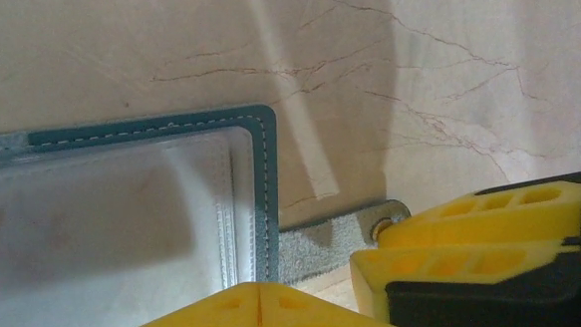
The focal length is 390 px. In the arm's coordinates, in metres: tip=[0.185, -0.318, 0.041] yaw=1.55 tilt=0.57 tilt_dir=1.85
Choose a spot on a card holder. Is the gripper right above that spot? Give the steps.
Card holder: pixel (264, 183)
Going straight down, the gripper lands at: (234, 276)
Offset right in the image ≈ 0.012 m
Offset up in the image ≈ 0.022 m
Image right, in the arm's axes = (cos(yaw), sin(yaw)) = (cos(1.55), sin(1.55)) = (0.021, 1.000)
Image up, in the arm's axes = (-sin(yaw), cos(yaw)) = (-1.000, 0.021)
Move = offset right × image right + offset up × image up = 0.012 × (0.021, 1.000) + 0.022 × (-1.000, 0.021) = (-0.022, 0.012) m
New position = tip + move = (0.185, -0.318) + (-0.022, 0.012) = (0.163, -0.306) m
Distance to move = √((-0.022)² + 0.012²) = 0.025 m
Lined up (within 0.02 m)? 0.025 ≥ 0.02, so no
